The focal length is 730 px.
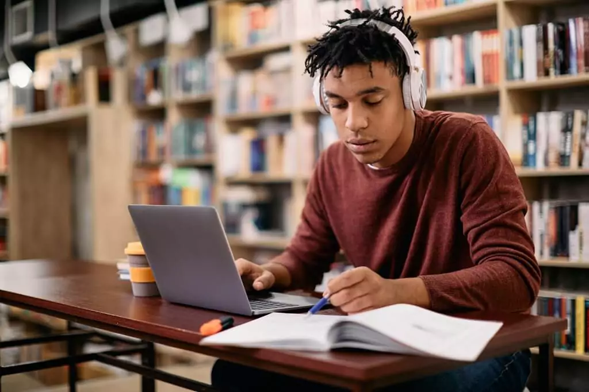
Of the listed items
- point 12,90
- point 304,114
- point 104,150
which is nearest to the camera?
point 304,114

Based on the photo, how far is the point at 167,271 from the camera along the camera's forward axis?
58.4 inches

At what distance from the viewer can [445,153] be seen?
160 cm

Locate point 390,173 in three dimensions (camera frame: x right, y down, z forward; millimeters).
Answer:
(226, -53, 1699)

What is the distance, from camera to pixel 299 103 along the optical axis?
3.76 meters

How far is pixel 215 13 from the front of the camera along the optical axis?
14.0ft

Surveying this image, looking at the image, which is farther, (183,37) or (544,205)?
(183,37)

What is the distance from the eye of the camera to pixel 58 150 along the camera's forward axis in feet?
20.1

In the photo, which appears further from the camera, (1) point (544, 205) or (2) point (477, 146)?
(1) point (544, 205)

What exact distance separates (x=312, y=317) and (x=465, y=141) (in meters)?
0.59

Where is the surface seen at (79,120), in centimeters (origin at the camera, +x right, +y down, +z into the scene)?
(-160, -56, 538)

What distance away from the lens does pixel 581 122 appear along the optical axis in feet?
9.11

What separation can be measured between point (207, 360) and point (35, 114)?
295 cm

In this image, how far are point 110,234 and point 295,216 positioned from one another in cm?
164

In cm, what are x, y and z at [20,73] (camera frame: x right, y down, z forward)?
(-191, -85, 505)

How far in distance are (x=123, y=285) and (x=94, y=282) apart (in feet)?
0.43

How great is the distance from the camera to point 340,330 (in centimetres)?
104

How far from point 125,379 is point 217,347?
220cm

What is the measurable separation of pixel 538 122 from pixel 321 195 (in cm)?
133

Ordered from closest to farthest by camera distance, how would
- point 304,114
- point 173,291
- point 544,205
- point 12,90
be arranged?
1. point 173,291
2. point 544,205
3. point 304,114
4. point 12,90

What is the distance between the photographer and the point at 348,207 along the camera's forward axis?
1.82 m

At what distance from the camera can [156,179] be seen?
16.1 ft

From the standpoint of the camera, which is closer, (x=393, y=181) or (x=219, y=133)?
(x=393, y=181)
